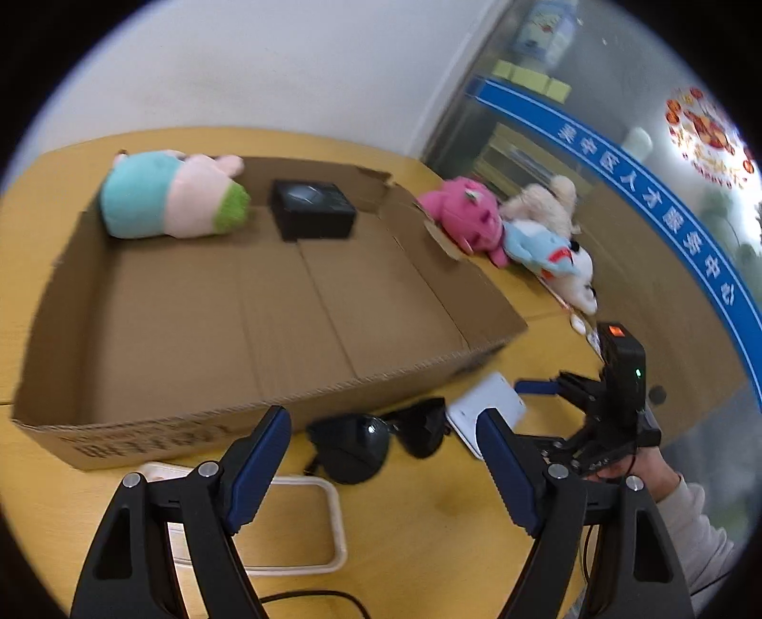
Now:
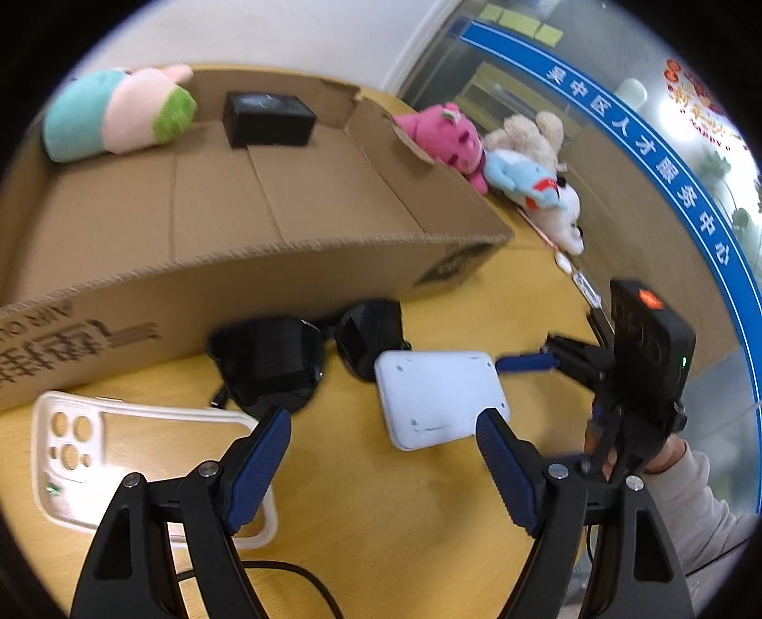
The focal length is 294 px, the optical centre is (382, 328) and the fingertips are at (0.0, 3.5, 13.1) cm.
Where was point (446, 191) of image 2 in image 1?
[471, 285]
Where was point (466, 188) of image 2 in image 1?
[487, 283]
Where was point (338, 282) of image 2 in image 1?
[395, 388]
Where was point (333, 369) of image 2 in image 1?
[393, 447]
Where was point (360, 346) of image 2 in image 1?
[414, 431]
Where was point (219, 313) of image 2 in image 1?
[316, 416]
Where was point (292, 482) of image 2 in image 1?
[360, 525]
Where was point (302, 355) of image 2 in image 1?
[376, 442]
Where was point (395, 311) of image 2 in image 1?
[439, 404]
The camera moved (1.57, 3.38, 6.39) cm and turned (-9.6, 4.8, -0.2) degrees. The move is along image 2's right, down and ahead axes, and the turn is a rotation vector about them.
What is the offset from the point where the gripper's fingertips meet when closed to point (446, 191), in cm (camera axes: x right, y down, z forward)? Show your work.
Same point in image 1: (471, 285)
Lens distortion: too large to triangulate
Depth by eye ≈ 28.7 cm
Right of the camera ≈ 6.8 cm
Down from the camera ≈ -14.9 cm
Offset = (right, down, depth) - fingertips = (6.8, -14.9, 28.7) - (0.0, 3.5, 13.1) = (6.8, -18.4, 15.6) cm
Between the fingers? no
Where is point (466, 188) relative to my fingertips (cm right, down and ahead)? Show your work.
Same point in image 1: (487, 283)
Lens distortion: too large to triangulate
Depth by eye ≈ 26.9 cm
Right of the camera ≈ 8.6 cm
Down from the camera ≈ -14.5 cm
Offset = (right, down, depth) - fingertips = (8.6, -14.5, 26.9) - (0.0, 3.5, 13.1) = (8.6, -18.0, 13.8) cm
Between the fingers? no
